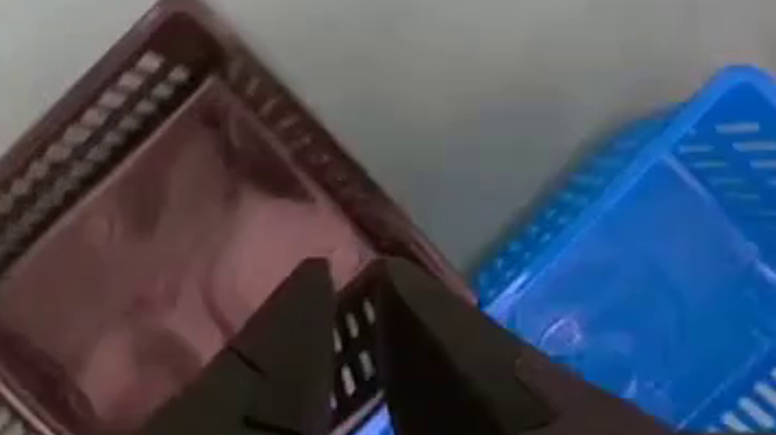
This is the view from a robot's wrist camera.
**Determine how far the end effector tips are from the blue basket located at <698, 290>.
a) 0.26m
b) 0.12m
c) 0.17m**
c)

